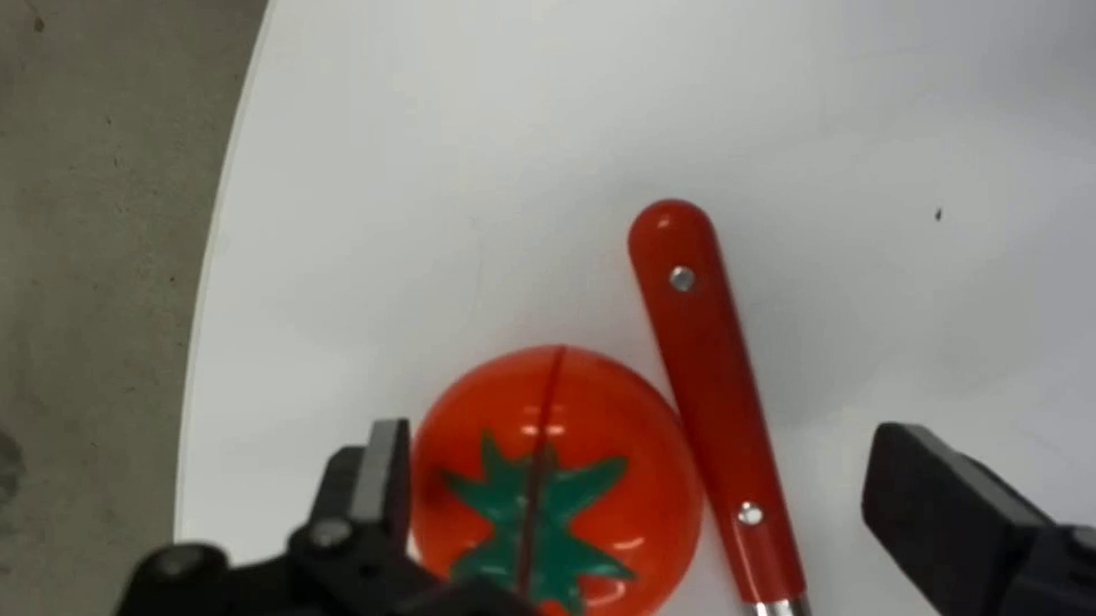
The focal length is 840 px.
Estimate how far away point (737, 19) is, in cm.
17.2
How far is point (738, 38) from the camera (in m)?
0.173
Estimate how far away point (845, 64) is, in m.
0.167
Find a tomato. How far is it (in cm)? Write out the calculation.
Pixel: (555, 478)
Endpoints: (424, 420), (695, 544)
Size in pixels = sqrt((695 - 424)^2 + (544 - 420)^2) = 298 px
Actual size ≈ 6.0 cm
Depth = focal length * actual size / size in pixels = 840 * 6.0 / 298 = 16.9 cm
